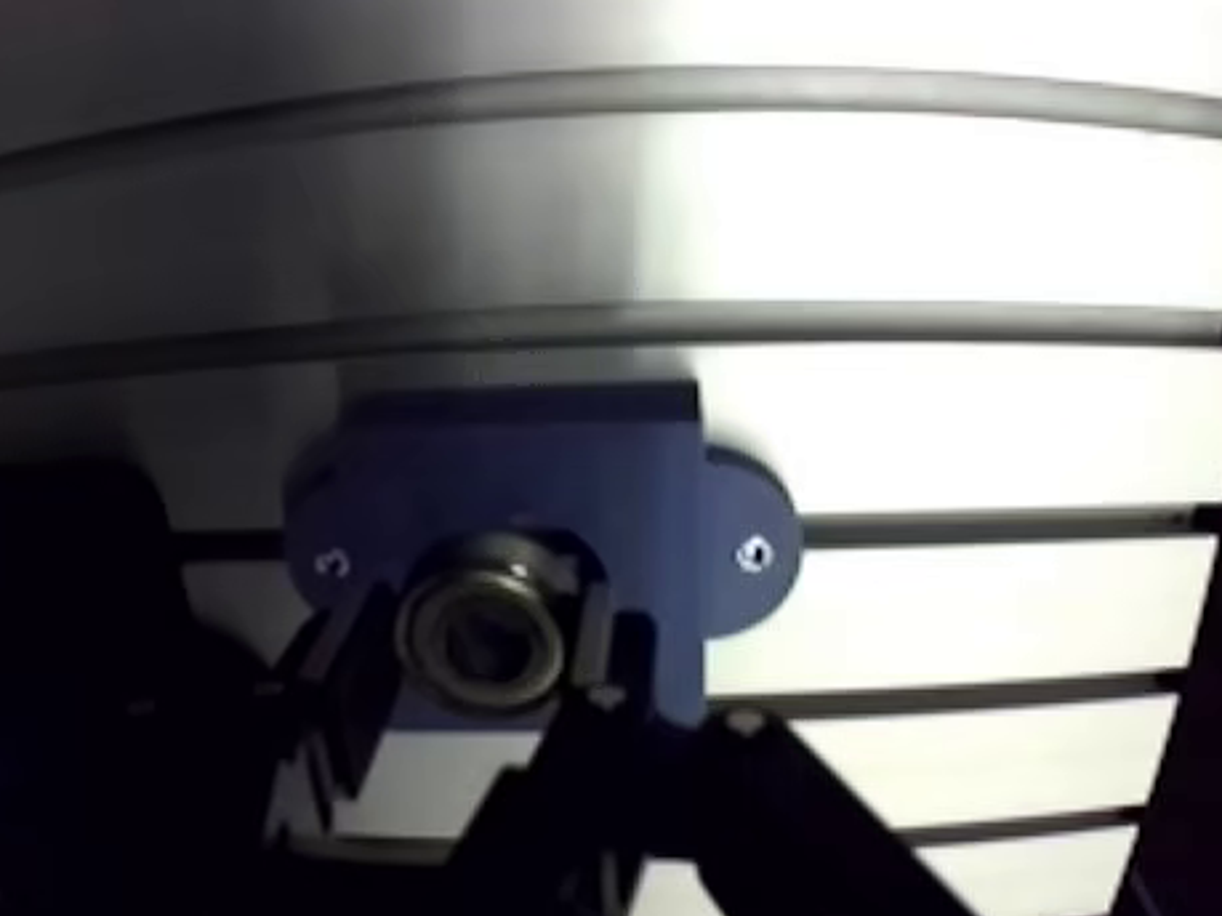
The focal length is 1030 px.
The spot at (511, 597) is 5.9 cm above the table.
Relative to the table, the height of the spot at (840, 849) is 13.2 cm.
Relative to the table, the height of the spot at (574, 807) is 12.8 cm.
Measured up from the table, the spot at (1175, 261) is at 0.0 cm.
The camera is 21.0 cm above the table.
